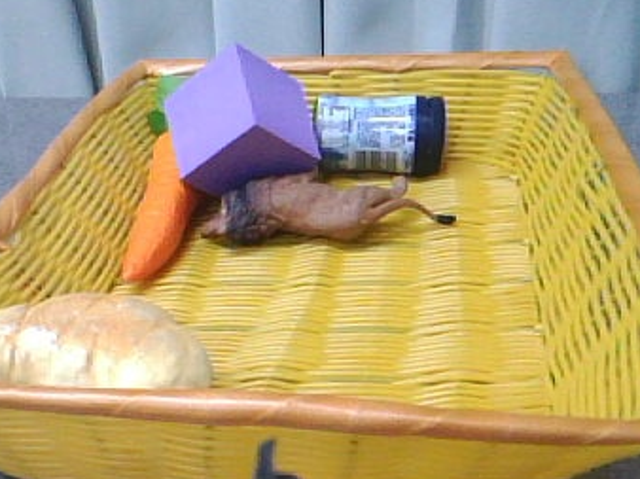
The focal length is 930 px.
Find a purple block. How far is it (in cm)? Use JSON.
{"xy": [239, 116], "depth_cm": 49.3}
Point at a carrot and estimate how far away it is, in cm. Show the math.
Pixel: (167, 207)
Endpoints: (139, 205), (190, 218)
Apparent size = sqrt((190 - 139)^2 + (218 - 205)^2) = 53 px
Physical size ≈ 2.9 cm
Distance = focal length * physical size / apparent size = 930 * 2.9 / 53 = 50.9 cm
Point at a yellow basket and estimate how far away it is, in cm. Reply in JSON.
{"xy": [515, 347], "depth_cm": 41.2}
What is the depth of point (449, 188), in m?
0.559
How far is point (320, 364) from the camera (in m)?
0.412
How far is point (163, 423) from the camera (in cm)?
28.3
